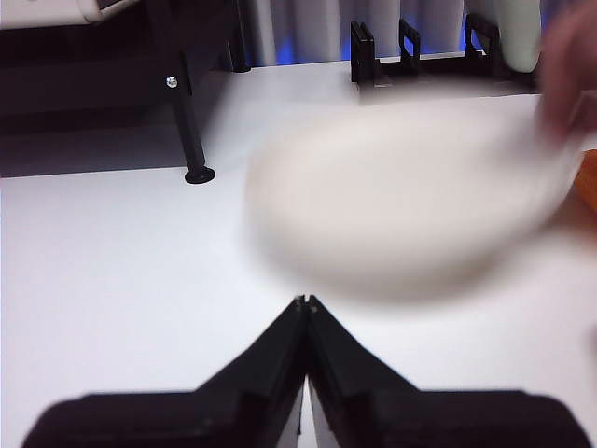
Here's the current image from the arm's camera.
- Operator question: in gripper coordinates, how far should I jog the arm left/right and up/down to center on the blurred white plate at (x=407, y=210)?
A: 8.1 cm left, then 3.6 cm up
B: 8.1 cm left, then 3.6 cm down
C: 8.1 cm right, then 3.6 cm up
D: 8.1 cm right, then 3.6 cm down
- D: 8.1 cm right, then 3.6 cm down
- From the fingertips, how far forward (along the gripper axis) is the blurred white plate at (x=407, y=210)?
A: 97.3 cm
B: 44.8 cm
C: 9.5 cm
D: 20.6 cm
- D: 20.6 cm
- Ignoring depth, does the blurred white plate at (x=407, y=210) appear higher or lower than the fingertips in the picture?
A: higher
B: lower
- A: higher
